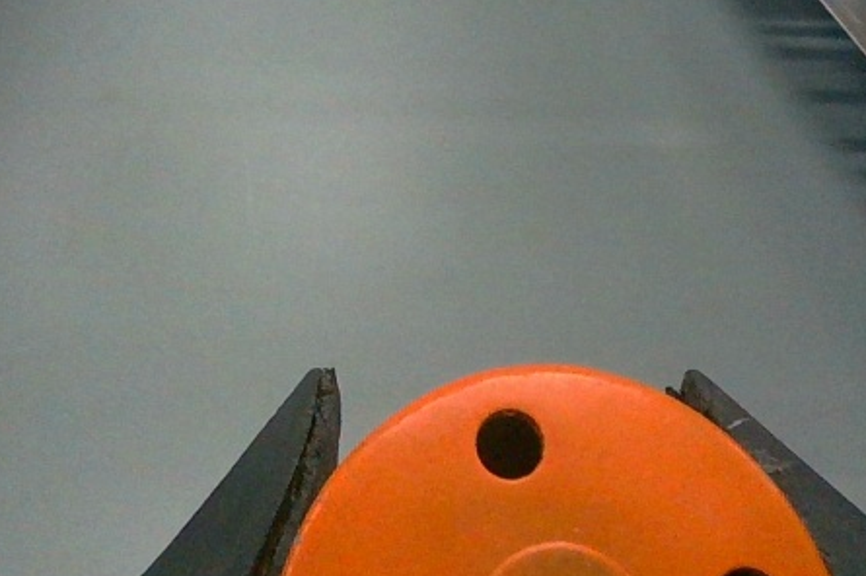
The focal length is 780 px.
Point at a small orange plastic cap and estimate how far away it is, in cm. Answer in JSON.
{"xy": [549, 518], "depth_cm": 6.4}
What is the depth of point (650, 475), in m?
0.075
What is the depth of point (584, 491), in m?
0.065
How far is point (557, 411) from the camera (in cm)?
6.9
